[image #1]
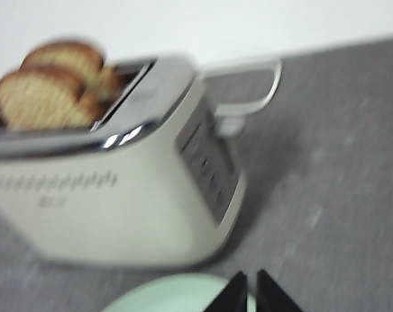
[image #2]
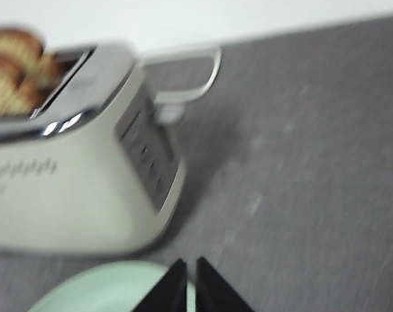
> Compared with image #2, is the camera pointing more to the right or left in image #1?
left
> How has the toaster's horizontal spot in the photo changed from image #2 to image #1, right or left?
right
